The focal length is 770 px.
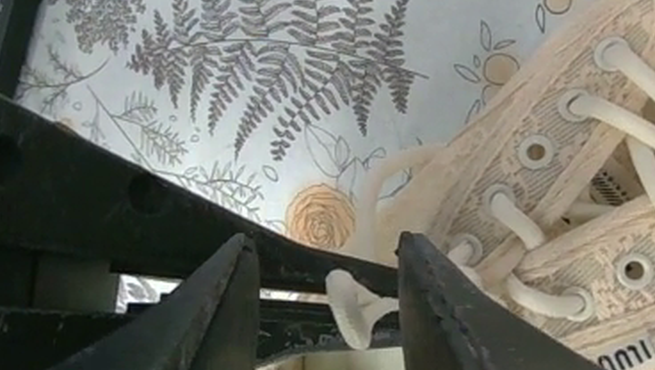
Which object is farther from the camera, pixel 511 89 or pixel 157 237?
pixel 511 89

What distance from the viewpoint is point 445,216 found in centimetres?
20.3

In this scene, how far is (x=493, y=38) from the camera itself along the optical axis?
265 millimetres

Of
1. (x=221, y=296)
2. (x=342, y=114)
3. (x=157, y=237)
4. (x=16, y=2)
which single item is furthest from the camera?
(x=16, y=2)

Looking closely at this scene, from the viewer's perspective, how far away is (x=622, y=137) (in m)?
0.191

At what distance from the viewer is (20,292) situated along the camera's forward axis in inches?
5.06

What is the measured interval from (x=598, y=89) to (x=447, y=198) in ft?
0.154

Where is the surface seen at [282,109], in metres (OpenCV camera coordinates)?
(-0.019, -0.032, 0.321)

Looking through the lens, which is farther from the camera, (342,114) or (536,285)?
(342,114)

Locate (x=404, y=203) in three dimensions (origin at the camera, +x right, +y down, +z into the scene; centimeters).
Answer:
(2.1, 0.5, 21.4)

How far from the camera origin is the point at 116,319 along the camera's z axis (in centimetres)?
13.9

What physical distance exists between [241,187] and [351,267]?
6.80 inches

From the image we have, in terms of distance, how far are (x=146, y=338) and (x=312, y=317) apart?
75 mm

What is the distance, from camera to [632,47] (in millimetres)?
187

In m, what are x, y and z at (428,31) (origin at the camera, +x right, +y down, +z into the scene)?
(0.037, -0.056, 0.279)

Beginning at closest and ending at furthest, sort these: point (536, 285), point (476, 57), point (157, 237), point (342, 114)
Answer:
point (157, 237)
point (536, 285)
point (476, 57)
point (342, 114)

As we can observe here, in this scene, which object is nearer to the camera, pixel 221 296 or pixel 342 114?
pixel 221 296

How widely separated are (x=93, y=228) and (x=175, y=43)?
0.236 meters

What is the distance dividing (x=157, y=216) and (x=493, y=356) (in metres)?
0.077

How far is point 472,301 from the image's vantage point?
10.7cm

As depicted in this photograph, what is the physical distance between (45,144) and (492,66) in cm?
18.0

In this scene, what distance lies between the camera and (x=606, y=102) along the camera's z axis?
0.614 ft

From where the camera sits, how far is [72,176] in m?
0.128
